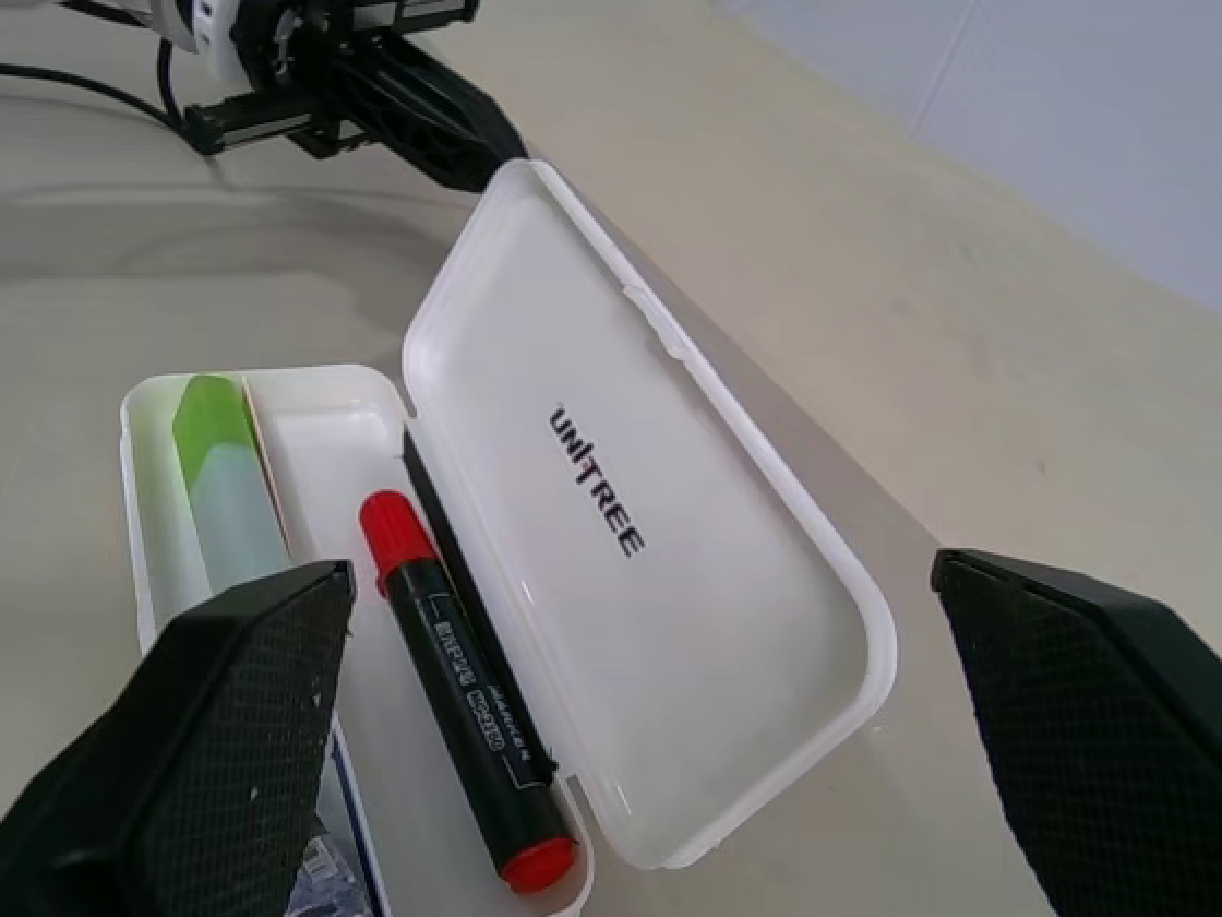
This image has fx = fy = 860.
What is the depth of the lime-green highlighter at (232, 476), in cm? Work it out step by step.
Actual size ≈ 2.2 cm
Edges: (185, 490), (263, 468)
Apparent size = √((263 - 185)² + (490 - 468)²) = 81 px
Depth = focal length × actual size / apparent size = 860 × 2.2 / 81 = 23.4 cm
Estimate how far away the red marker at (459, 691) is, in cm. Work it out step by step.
Actual size ≈ 1.8 cm
Edges: (430, 704), (494, 677)
Apparent size = √((494 - 430)² + (704 - 677)²) = 69 px
Depth = focal length × actual size / apparent size = 860 × 1.8 / 69 = 22.4 cm
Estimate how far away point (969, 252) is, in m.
0.594
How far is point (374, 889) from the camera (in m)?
0.194
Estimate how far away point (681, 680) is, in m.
0.189
